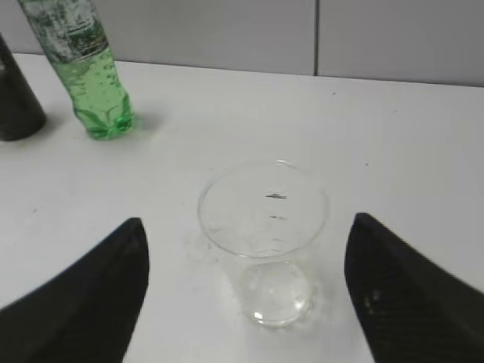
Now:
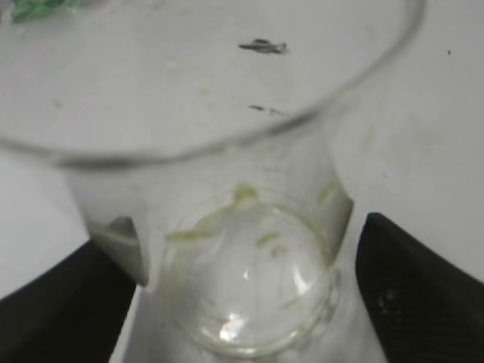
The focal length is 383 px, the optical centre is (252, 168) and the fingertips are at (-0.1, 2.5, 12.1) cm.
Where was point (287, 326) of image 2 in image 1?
[294, 311]
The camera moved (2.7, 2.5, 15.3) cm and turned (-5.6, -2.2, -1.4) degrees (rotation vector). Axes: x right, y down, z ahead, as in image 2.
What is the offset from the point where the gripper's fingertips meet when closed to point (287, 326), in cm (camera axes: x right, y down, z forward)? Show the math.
In image 1: (294, 311)
Lens distortion: small
With the camera's turn undone = (294, 311) rotated by (5.6, 2.2, 1.4) degrees = (304, 271)
Disparity in y = 271 - 326 = -55 px
Pixels from centre = 271 - 168 = 103 px
Depth = (focal length * move down - pixels from centre * move ahead) / disparity = (383 * 2.5 - 103 * 15.3) / (-55) = (957.5 - 1575.9) / (-55) = -618.4 / (-55) = 11.2 cm
Right of the camera = (x - centre x) * depth / focal length = (287 - 252) * 11.2 / 383 = 1.0 cm
Down from the camera = (y - centre y) * depth / focal length = (326 - 168) * 11.2 / 383 = 4.6 cm
From the fingertips = (right, down, depth) - fingertips = (1.0, 4.6, 11.2) - (-0.1, 2.5, 12.1) = (1.1, 2.1, -0.9) cm
Would closing now pinch that exact spot? maybe
